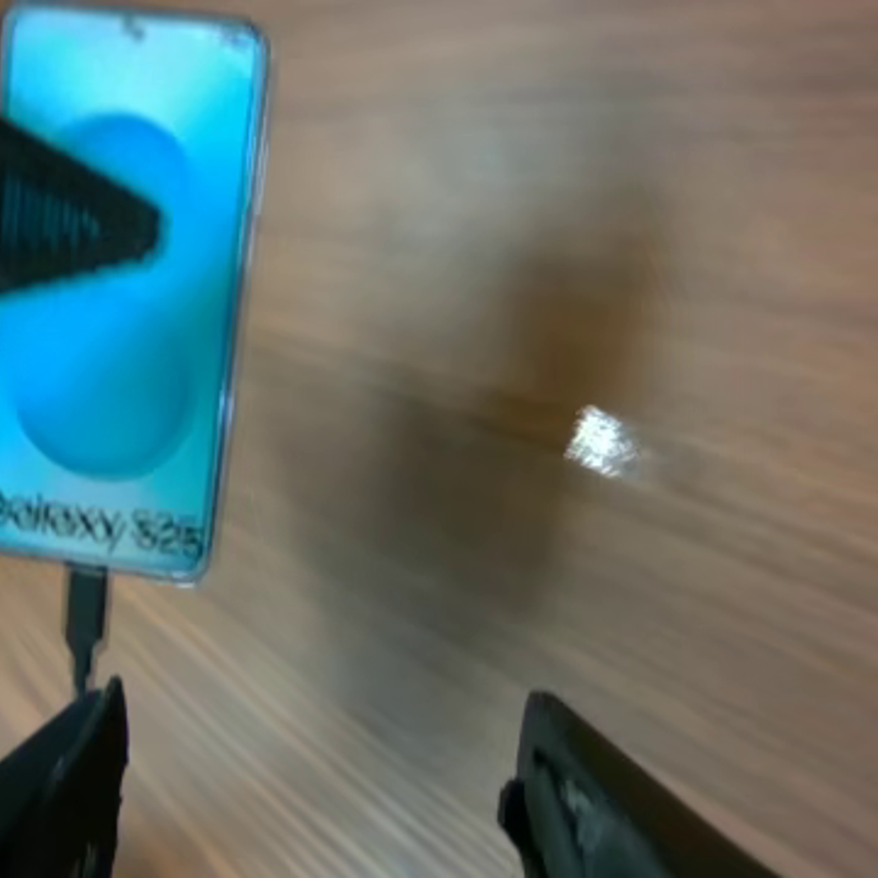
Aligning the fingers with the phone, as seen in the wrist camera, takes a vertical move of 69 millimeters up.
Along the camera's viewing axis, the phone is 197 millimeters out.
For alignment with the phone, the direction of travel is left.
